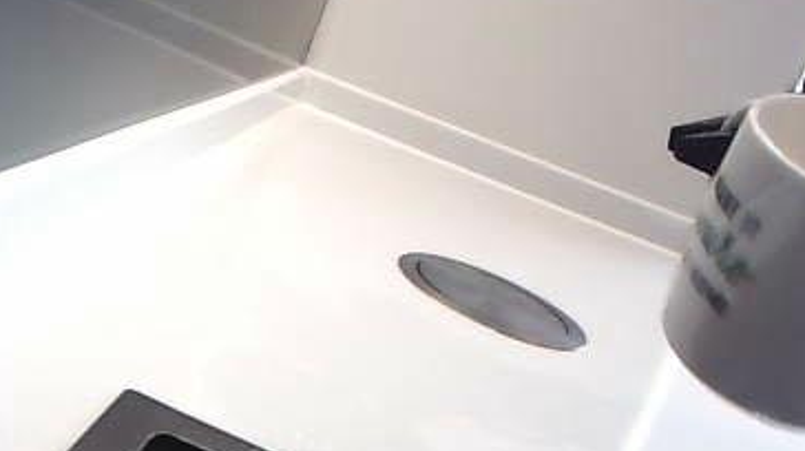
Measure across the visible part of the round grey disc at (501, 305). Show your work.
True size: about 16.2 cm
Edge pixels: (403, 256), (581, 345)
Apparent size = sqrt((581 - 403)^2 + (345 - 256)^2) = 199 px
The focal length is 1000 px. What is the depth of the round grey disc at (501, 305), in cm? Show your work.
Distance from the camera = focal length * true size / apparent size = 1000 * 16.2 / 199 = 81.4 cm
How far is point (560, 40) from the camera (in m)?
1.295
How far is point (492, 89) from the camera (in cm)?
132.3
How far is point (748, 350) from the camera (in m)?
0.324
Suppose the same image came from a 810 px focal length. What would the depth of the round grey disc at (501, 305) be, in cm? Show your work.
Distance from the camera = focal length * true size / apparent size = 810 * 16.2 / 199 = 65.9 cm
